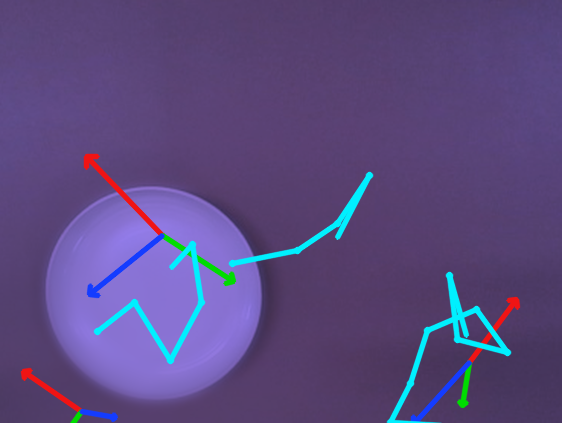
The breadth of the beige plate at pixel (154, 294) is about 19.9 centimetres.
